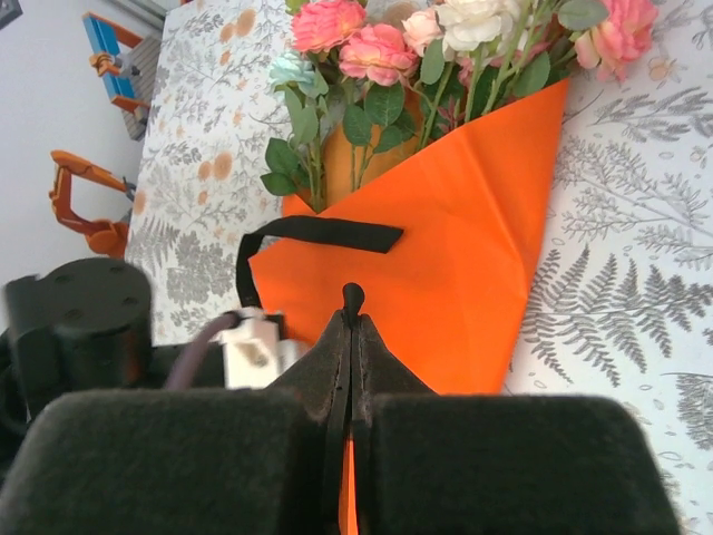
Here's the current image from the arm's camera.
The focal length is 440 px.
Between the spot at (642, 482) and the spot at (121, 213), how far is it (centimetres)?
88.1 centimetres.
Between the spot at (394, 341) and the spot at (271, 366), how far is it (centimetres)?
15.1 centimetres.
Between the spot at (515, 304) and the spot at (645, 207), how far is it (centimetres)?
11.2 centimetres.
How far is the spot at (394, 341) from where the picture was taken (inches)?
14.7 inches.
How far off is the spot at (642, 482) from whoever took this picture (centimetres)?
3.0 centimetres.
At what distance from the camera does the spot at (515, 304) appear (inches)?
12.7 inches.
